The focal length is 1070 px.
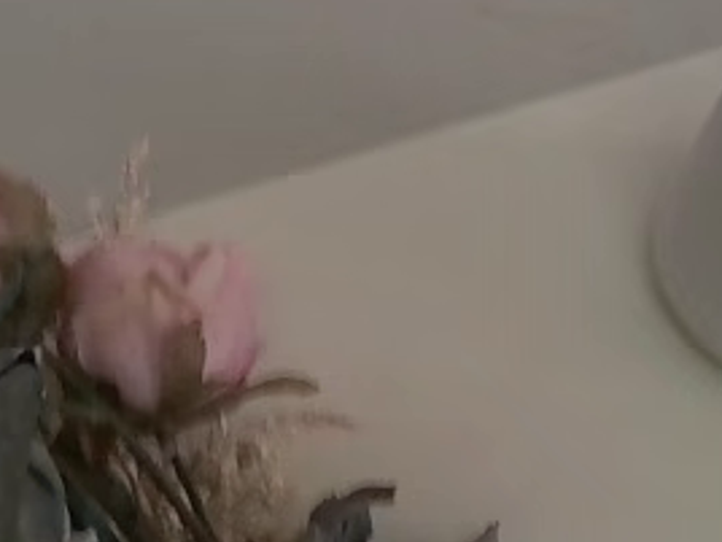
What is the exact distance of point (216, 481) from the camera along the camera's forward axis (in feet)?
0.78

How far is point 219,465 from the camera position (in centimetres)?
24.4

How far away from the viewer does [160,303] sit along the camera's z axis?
8.85 inches

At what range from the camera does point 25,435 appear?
0.10 metres

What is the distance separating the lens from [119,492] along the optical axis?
0.21 metres

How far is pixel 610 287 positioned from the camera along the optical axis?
30.0 cm

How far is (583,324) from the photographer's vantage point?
29.2 centimetres

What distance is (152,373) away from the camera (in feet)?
0.71

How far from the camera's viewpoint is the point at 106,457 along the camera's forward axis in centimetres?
21.3
